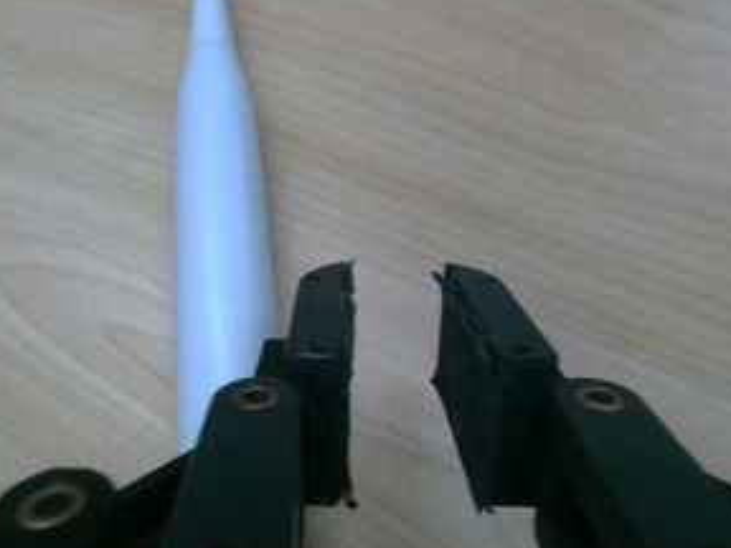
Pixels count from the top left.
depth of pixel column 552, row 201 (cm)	17
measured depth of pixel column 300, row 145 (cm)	17
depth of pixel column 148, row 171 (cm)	17
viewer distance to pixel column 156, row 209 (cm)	16
